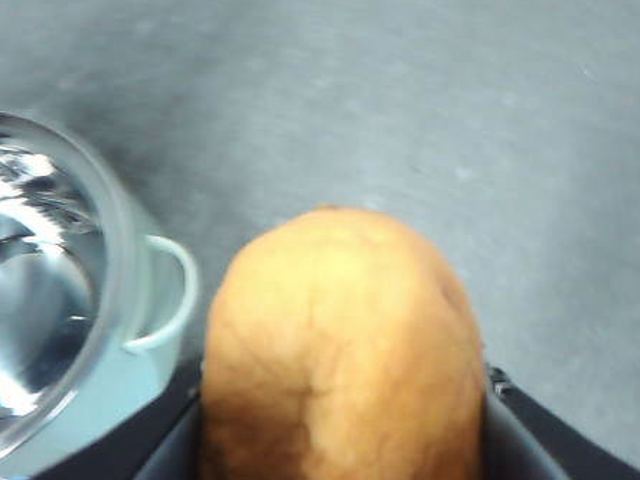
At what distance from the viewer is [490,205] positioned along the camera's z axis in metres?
0.527

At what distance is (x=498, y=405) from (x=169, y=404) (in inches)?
2.16

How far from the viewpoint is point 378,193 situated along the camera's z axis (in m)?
0.538

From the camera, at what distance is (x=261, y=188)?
54.7 centimetres

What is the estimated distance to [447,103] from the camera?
0.566m

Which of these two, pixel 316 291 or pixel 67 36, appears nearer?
pixel 316 291

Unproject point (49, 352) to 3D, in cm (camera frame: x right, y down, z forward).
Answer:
(-19.8, 8.3, 48.4)

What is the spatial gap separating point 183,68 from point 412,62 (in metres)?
0.206

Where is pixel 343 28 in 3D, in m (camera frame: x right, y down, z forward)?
(0.022, -0.195, 0.603)

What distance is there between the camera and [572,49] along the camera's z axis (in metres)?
0.578

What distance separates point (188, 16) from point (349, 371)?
587 mm

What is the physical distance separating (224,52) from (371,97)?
14.2 centimetres

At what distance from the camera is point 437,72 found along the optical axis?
1.896 feet

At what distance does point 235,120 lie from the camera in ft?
1.880

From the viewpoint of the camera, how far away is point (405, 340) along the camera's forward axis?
0.312ft

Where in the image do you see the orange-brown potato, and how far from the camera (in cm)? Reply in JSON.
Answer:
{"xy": [340, 375], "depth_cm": 9.3}

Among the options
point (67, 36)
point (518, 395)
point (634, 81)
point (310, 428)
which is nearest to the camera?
point (310, 428)

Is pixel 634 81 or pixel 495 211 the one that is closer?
pixel 495 211
